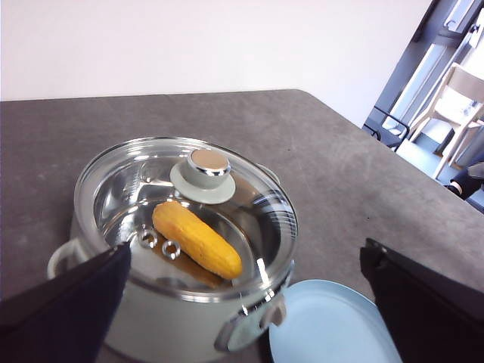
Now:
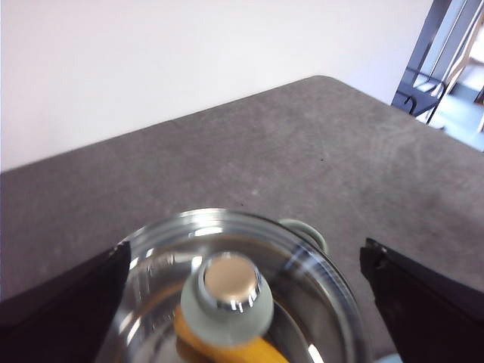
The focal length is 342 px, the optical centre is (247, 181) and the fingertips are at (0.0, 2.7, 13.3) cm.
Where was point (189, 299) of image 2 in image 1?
[177, 174]
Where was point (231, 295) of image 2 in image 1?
[207, 168]
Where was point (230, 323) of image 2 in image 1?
[203, 188]
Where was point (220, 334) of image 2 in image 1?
[194, 193]
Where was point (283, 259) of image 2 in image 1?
[245, 184]
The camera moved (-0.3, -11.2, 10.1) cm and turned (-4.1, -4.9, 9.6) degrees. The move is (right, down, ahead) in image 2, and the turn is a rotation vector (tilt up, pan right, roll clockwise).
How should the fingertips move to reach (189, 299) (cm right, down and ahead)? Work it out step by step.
In image 1: (177, 174)
Lens distortion: small
Corrected for the turn = (177, 174) rotated by (4.1, 4.9, -9.6) degrees = (205, 159)
Disparity in y = 159 - 299 = -140 px
Pixels from centre = 159 - 181 = -22 px
Depth = (focal length × move down - pixels from centre × move ahead) / disparity = (342 × (-11.2) - (-22) × 10.1) / (-140) = (-3830.4 - (-222.2)) / (-140) = -3608.2 / (-140) = 25.8 cm
Right of the camera = (x - centre x) × depth / focal length = (189 - 247) × 25.8 / 342 = -4.4 cm
Down from the camera = (y - centre y) × depth / focal length = (299 - 181) × 25.8 / 342 = 8.9 cm
Offset = (right, down, depth) - fingertips = (-4.4, 8.9, 25.8) - (0.0, 2.7, 13.3) = (-4.4, 6.2, 12.5) cm
Between the fingers? no
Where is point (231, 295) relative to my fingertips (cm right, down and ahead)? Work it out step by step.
In image 1: (207, 168)
Lens distortion: small
Corrected for the turn = (207, 168) rotated by (4.1, 4.9, -9.6) degrees = (233, 148)
Disparity in y = 148 - 295 = -147 px
Pixels from centre = 148 - 181 = -33 px
Depth = (focal length × move down - pixels from centre × move ahead) / disparity = (342 × (-11.2) - (-33) × 10.1) / (-147) = (-3830.4 - (-333.3)) / (-147) = -3497.1 / (-147) = 23.8 cm
Right of the camera = (x - centre x) × depth / focal length = (231 - 247) × 23.8 / 342 = -1.1 cm
Down from the camera = (y - centre y) × depth / focal length = (295 - 181) × 23.8 / 342 = 7.9 cm
Offset = (right, down, depth) - fingertips = (-1.1, 7.9, 23.8) - (0.0, 2.7, 13.3) = (-1.1, 5.2, 10.5) cm
Between the fingers? no
